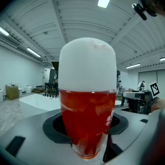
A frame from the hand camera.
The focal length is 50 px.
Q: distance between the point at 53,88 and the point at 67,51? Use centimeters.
412.3 cm
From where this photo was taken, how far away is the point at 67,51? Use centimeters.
6.5 cm
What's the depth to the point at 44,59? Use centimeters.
341.2 cm
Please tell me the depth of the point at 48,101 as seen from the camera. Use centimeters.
114.9 cm
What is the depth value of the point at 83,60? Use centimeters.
6.0 cm
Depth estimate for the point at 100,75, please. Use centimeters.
5.9 cm
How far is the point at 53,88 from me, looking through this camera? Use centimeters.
348.8 cm
